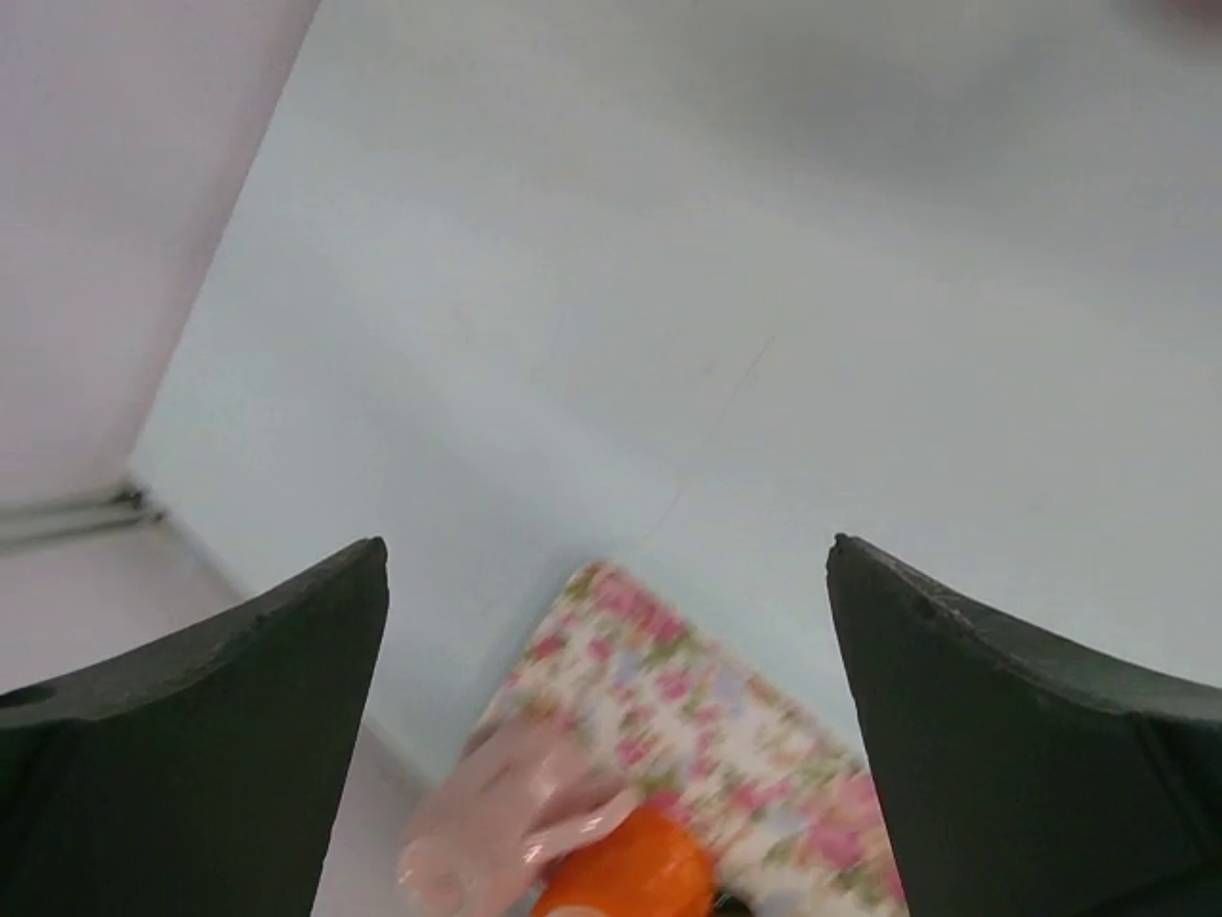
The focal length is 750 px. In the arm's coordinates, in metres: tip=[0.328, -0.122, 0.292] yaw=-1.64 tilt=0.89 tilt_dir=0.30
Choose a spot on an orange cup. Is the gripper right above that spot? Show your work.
Orange cup: at (646, 870)
Where the gripper would land: (822, 463)
Gap right in the picture ≈ -0.086 m
Gap up in the picture ≈ -0.228 m
Picture right, in the arm's axes = (cos(yaw), sin(yaw)) = (cos(-1.64), sin(-1.64)) = (-0.069, -0.998)
Picture up, in the arm's axes = (-sin(yaw), cos(yaw)) = (0.998, -0.069)
Move = gap right * picture right + gap up * picture up = -0.086 * (-0.069, -0.998) + (-0.228) * (0.998, -0.069) = (-0.222, 0.102) m
Target = tip + move = (0.328, -0.122) + (-0.222, 0.102) = (0.106, -0.020) m
Distance to move = sqrt((-0.222)^2 + 0.102^2) = 0.244 m
Lined up (within 0.02 m)? 0.244 >= 0.02, so no
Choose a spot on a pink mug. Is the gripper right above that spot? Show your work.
Pink mug: at (524, 801)
Where the gripper would land: (822, 463)
Gap right in the picture ≈ -0.149 m
Gap up in the picture ≈ -0.188 m
Picture right, in the arm's axes = (cos(yaw), sin(yaw)) = (cos(-1.64), sin(-1.64)) = (-0.069, -0.998)
Picture up, in the arm's axes = (-sin(yaw), cos(yaw)) = (0.998, -0.069)
Move = gap right * picture right + gap up * picture up = -0.149 * (-0.069, -0.998) + (-0.188) * (0.998, -0.069) = (-0.177, 0.162) m
Target = tip + move = (0.328, -0.122) + (-0.177, 0.162) = (0.151, 0.040) m
Distance to move = sqrt((-0.177)^2 + 0.162^2) = 0.240 m
Lined up (within 0.02 m)? 0.240 >= 0.02, so no
